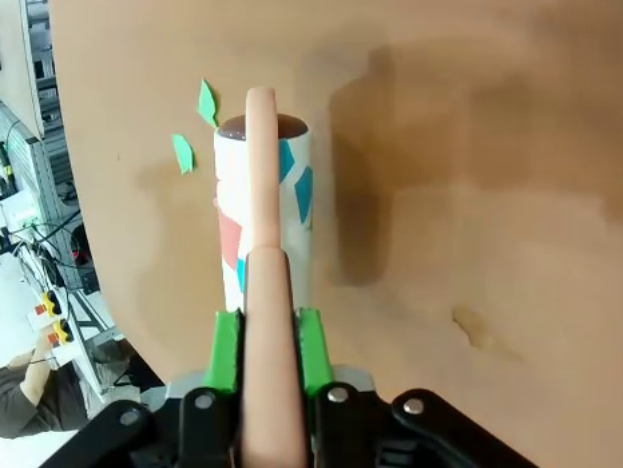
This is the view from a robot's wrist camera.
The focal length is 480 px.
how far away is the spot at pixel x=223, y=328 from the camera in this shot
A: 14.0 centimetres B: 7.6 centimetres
A
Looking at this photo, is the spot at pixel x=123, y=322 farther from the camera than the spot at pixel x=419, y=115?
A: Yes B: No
A
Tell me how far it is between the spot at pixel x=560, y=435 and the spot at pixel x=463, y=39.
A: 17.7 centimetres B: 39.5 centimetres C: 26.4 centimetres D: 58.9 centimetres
A
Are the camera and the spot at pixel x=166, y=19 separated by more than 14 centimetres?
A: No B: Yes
B
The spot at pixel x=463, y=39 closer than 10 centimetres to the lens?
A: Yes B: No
B
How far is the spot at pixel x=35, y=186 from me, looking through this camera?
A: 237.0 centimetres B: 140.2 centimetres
B
